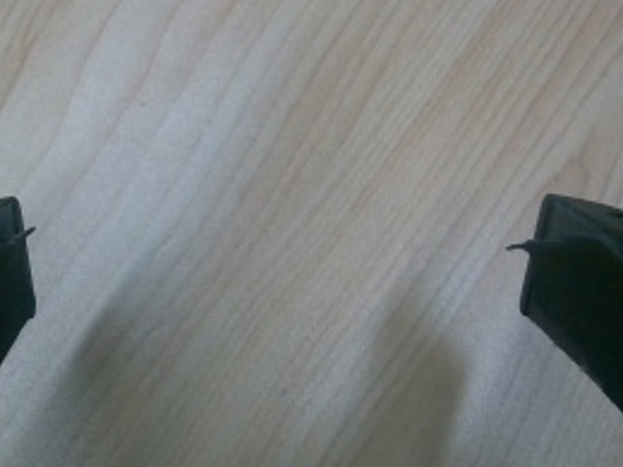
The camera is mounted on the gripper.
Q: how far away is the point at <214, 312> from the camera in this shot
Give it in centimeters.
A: 11.3 cm.
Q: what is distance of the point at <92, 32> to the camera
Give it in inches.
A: 5.3 in.
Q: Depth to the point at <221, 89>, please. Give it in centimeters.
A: 13.3 cm.
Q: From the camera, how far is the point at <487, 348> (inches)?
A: 4.7 in.
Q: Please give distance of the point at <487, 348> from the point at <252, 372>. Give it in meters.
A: 0.051 m.
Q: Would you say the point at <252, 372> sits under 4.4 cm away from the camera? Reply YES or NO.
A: NO.
